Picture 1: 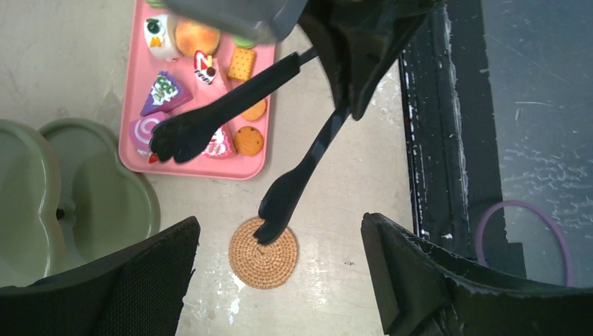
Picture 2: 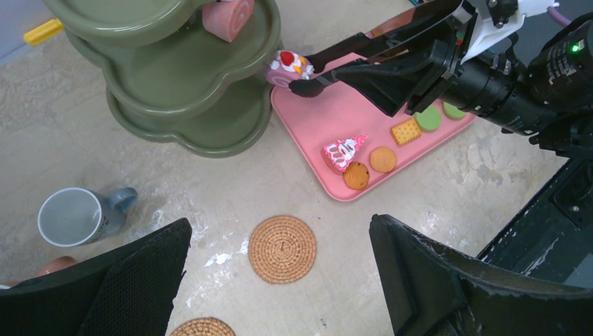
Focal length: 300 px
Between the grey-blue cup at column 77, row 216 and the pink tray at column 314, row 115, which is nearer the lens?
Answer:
the grey-blue cup
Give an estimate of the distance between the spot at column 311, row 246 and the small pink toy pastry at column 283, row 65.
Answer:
258 millimetres
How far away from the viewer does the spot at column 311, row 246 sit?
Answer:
448 millimetres
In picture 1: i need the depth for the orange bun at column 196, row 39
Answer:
412 millimetres
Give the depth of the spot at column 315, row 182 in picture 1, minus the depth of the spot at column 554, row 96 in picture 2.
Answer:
181 millimetres
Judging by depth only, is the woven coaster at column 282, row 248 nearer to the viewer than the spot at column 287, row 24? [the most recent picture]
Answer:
yep
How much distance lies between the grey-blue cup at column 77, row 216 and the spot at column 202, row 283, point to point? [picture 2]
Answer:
184 millimetres
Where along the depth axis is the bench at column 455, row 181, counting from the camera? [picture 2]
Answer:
492 millimetres
